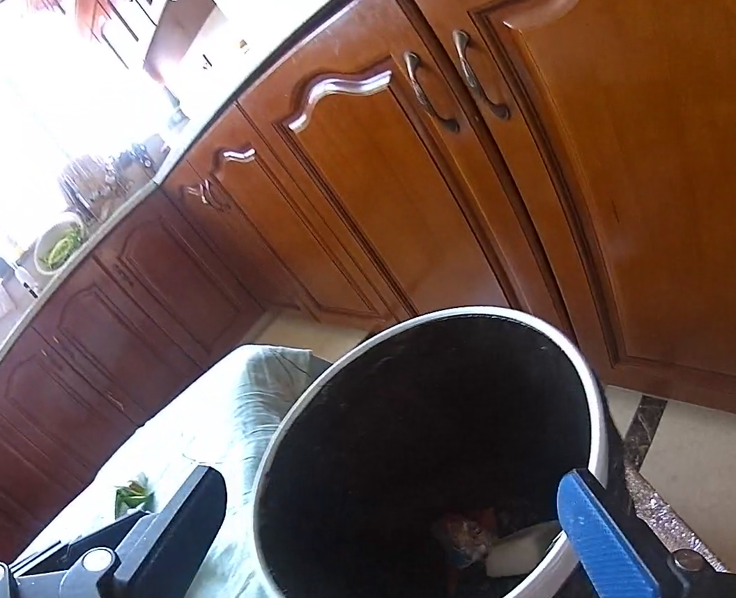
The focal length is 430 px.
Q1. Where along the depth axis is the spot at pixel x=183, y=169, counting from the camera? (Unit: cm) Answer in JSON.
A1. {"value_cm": 117.3}

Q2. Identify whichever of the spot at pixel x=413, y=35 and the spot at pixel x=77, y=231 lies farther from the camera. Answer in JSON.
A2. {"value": "spot at pixel x=77, y=231"}

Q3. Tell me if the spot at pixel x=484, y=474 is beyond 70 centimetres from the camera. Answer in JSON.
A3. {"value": false}

